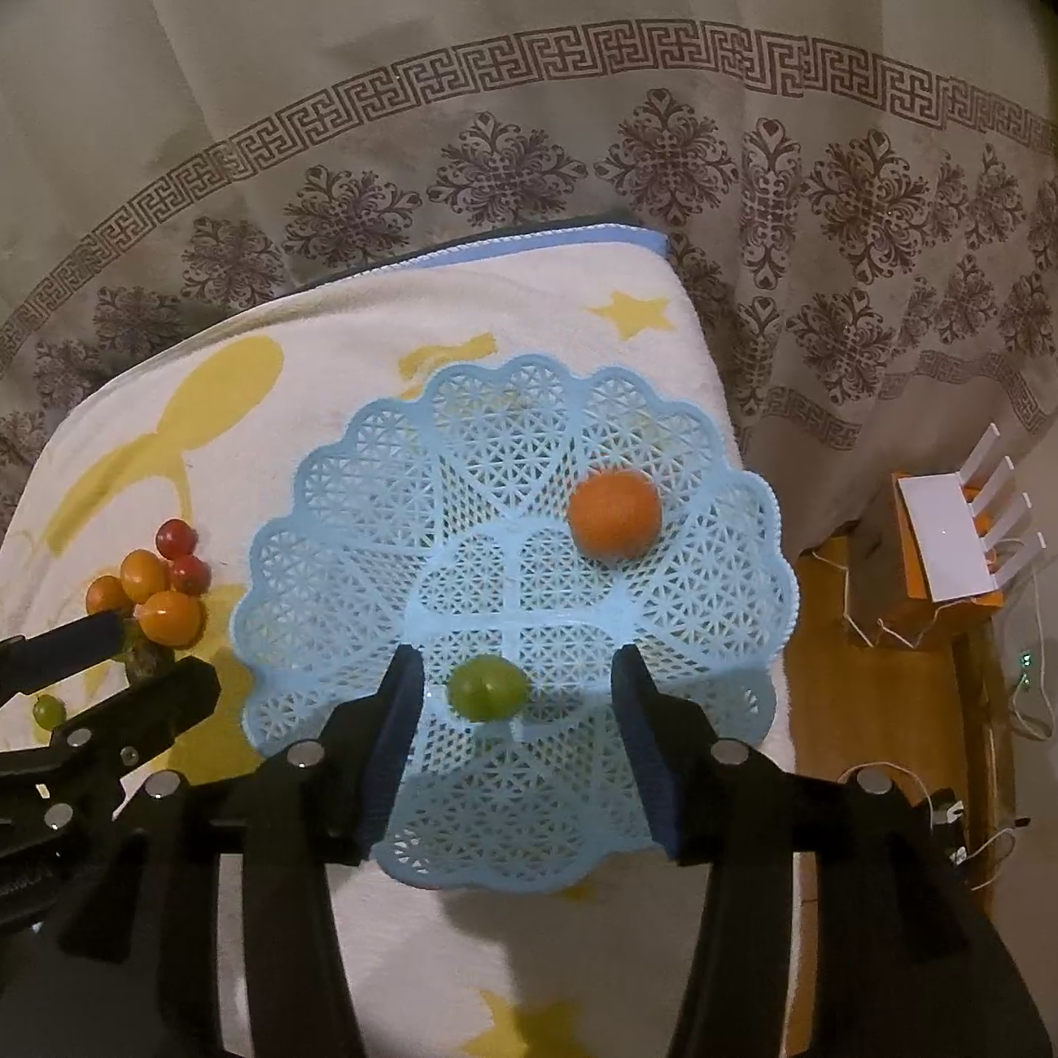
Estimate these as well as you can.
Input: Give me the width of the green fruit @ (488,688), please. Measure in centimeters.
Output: 3.0 centimeters.
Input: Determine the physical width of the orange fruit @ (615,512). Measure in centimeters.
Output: 3.8 centimeters.
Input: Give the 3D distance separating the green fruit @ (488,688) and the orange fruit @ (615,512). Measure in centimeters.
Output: 8.3 centimeters.
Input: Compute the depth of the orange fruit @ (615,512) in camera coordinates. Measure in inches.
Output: 7.6 inches.
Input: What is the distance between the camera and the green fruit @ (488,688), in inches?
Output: 7.0 inches.
